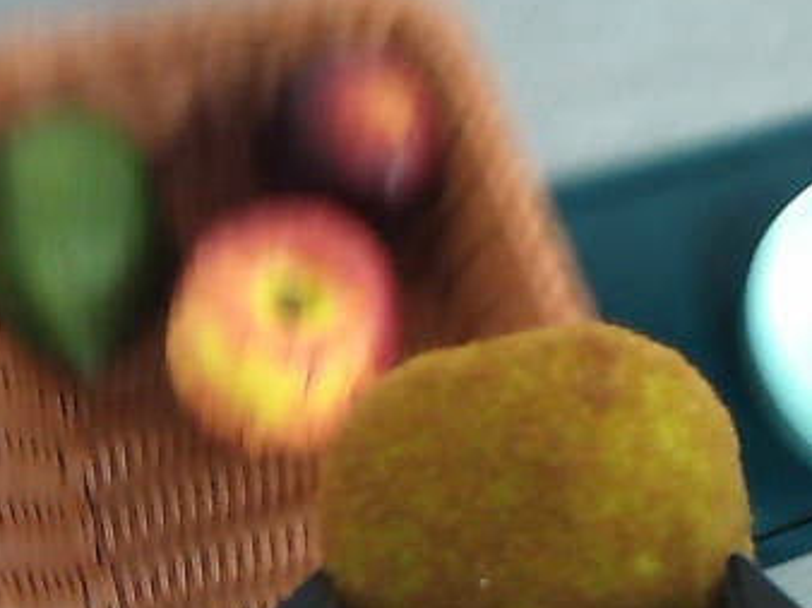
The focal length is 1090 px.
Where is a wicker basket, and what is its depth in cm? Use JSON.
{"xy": [99, 546], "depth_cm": 34.1}
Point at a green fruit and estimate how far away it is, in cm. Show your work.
Position in the image: (68, 193)
Endpoints: (63, 108), (79, 372)
Apparent size = √((79 − 63)² + (372 − 108)²) = 264 px
True size ≈ 8.2 cm
Distance from the camera = focal length × true size ÷ apparent size = 1090 × 8.2 ÷ 264 = 33.9 cm
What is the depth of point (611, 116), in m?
0.443
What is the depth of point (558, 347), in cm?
12.0
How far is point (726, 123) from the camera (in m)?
0.452
